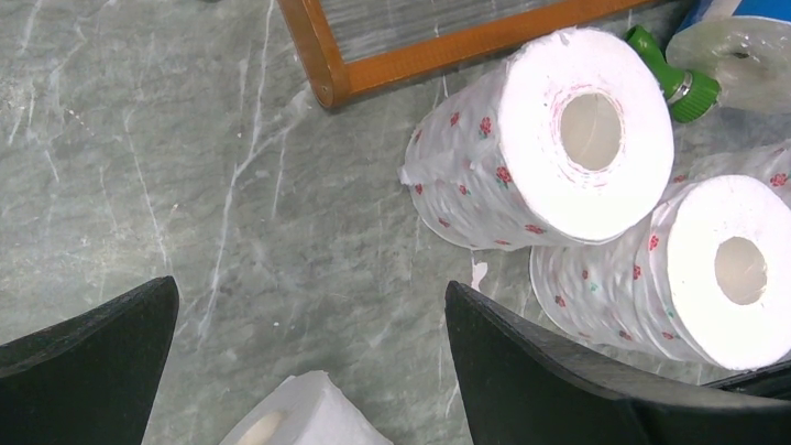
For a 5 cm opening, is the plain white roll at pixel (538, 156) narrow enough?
no
